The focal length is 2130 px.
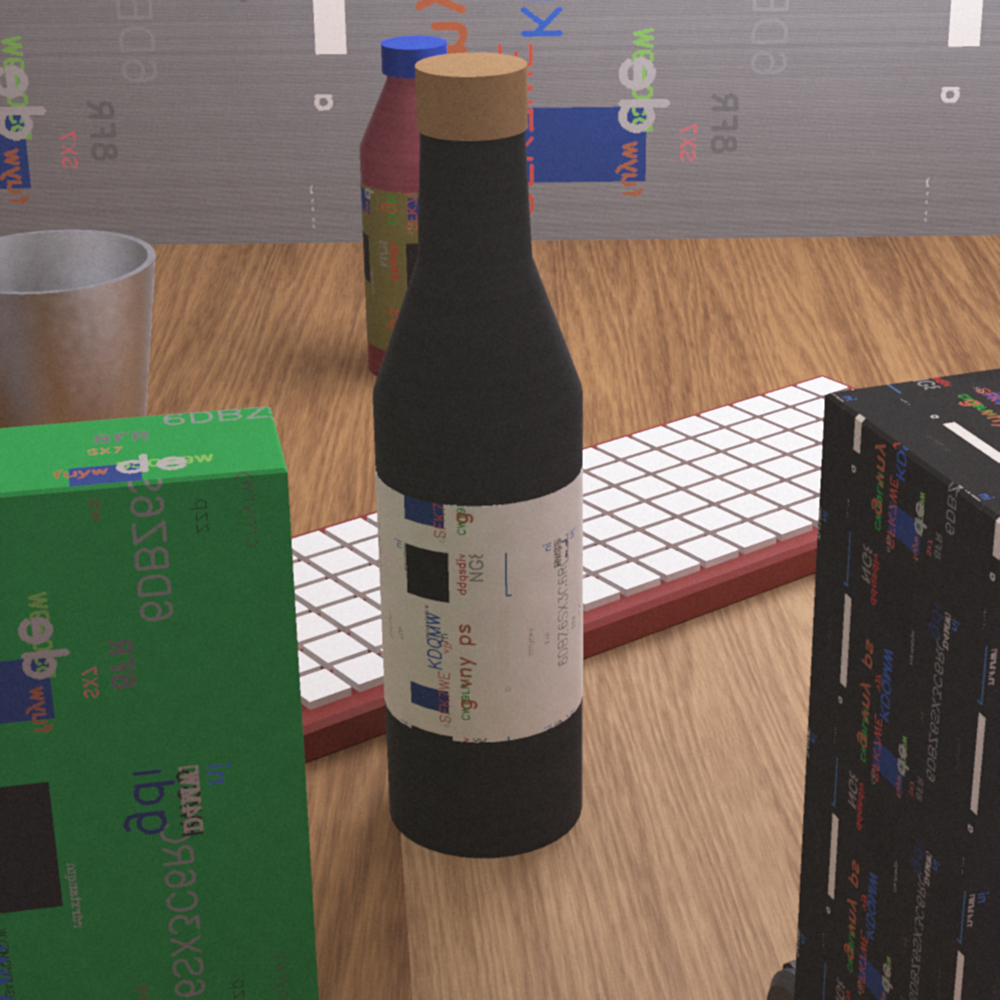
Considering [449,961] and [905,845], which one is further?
[449,961]

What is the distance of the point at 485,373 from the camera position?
578mm

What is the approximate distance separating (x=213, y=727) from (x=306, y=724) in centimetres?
20.8

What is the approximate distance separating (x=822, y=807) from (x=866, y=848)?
1.9cm

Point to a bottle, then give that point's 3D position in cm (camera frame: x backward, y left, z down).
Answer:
[479, 494], at (-58.7, 0.6, -0.2)

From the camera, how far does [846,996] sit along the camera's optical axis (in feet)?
1.49

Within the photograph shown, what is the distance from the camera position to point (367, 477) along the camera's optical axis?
0.90m

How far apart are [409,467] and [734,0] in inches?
25.19

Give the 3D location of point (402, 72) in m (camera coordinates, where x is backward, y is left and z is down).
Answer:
(-0.955, 0.044, -0.192)

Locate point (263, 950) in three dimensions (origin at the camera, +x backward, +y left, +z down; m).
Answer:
(-0.501, 0.056, 0.106)

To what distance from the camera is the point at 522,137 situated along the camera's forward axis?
573 millimetres

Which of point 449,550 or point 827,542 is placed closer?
point 827,542

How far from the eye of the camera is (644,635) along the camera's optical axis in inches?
29.95

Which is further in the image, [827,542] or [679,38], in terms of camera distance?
[679,38]

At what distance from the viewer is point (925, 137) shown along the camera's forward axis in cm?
118.5

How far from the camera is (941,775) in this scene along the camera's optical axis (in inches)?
15.68

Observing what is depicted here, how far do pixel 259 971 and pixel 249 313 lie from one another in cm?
63.6

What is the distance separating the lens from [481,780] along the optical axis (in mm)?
624
